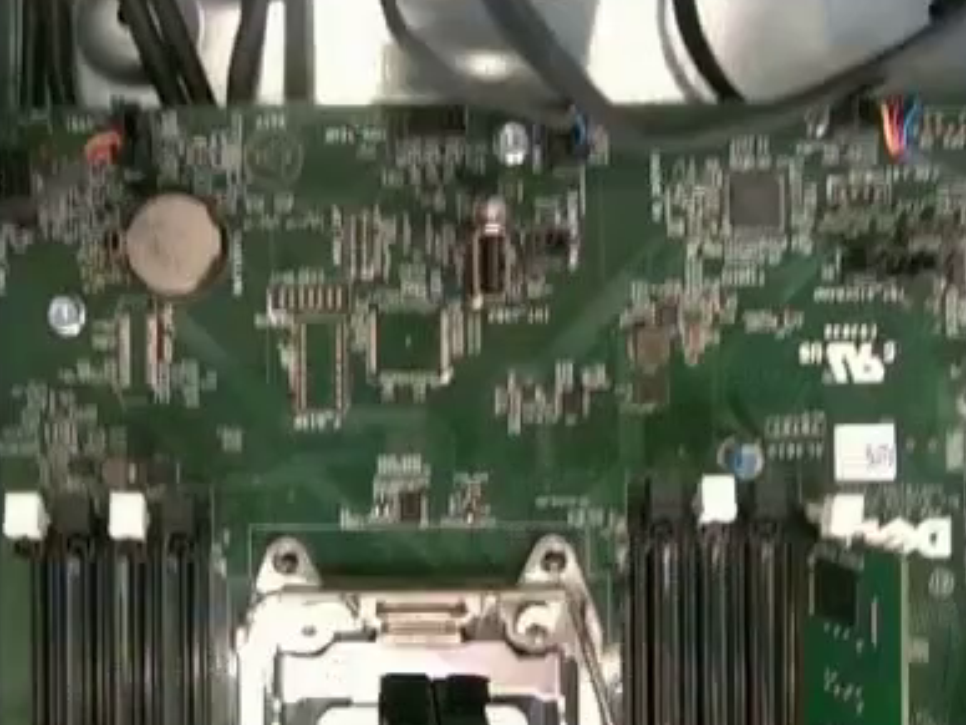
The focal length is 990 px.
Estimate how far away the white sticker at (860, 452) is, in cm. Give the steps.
Physical size ≈ 1.4 cm
Opposite edges: (832, 452), (897, 452)
Size in pixels = 897 - 832 = 65 px
Distance from the camera = focal length × physical size / size in pixels = 990 × 1.4 / 65 = 21.3 cm
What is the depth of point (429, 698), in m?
0.146
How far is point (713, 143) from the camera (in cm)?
20.2
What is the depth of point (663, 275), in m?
0.209
